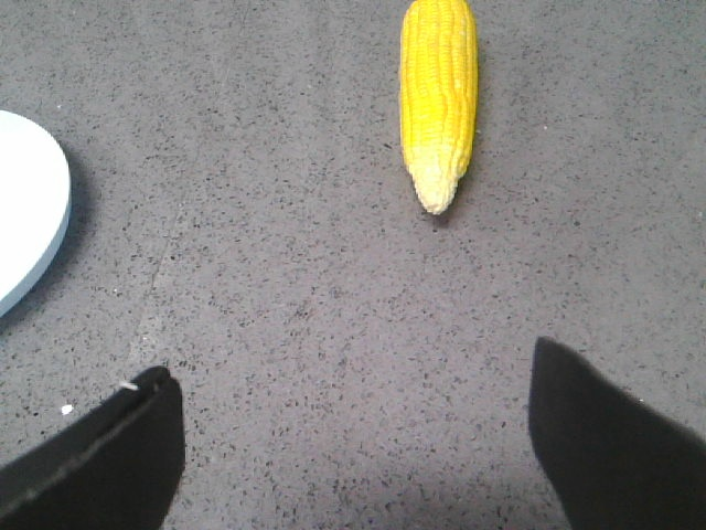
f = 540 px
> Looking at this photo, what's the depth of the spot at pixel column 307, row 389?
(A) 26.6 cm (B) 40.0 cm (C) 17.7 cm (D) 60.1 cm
A
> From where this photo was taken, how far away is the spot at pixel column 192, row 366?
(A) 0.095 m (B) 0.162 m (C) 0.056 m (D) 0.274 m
D
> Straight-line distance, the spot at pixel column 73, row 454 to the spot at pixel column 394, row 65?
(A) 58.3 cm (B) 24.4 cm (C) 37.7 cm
C
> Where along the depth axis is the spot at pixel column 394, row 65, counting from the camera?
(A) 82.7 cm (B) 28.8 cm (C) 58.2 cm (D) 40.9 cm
D
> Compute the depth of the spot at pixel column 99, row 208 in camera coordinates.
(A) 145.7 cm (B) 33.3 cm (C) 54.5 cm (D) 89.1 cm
B
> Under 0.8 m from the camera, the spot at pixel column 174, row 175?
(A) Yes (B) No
A
